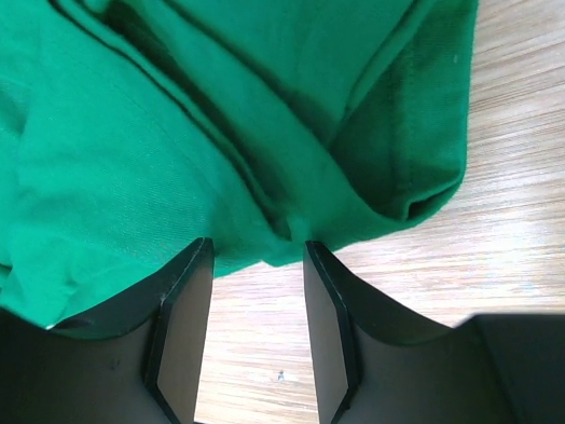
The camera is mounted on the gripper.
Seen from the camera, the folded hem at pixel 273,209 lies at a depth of 148 millimetres.
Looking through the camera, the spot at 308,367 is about 243 millimetres away.
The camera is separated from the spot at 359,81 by 116 millimetres.
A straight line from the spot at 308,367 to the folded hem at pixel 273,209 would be 131 millimetres long.
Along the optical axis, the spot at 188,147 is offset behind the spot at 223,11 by 29 millimetres.
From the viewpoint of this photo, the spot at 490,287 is 155 millimetres away.
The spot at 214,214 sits 157 millimetres from the camera.
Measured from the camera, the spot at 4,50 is 151 millimetres away.
